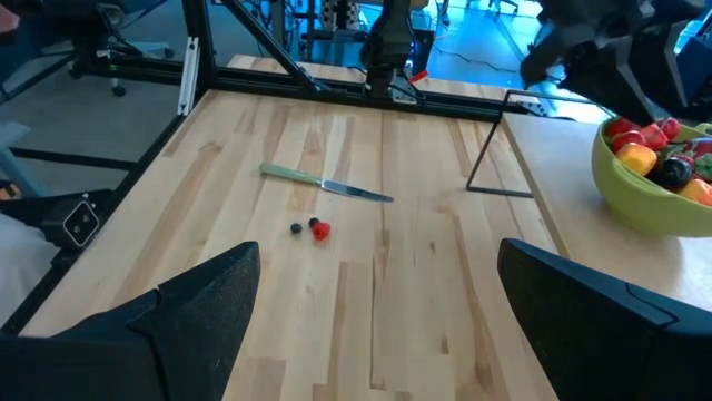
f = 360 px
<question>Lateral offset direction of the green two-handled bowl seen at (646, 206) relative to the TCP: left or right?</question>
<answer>right</answer>
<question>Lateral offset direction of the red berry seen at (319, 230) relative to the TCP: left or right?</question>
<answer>left</answer>
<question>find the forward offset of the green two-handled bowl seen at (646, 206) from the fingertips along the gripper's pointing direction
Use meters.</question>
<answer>0.186</answer>
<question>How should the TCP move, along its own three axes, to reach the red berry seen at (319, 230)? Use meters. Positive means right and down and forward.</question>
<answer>(-0.058, 0.158, 0.353)</answer>
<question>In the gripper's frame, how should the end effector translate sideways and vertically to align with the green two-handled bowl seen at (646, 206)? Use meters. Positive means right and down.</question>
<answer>(0.238, 0.057)</answer>
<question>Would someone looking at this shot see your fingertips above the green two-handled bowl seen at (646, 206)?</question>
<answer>no</answer>
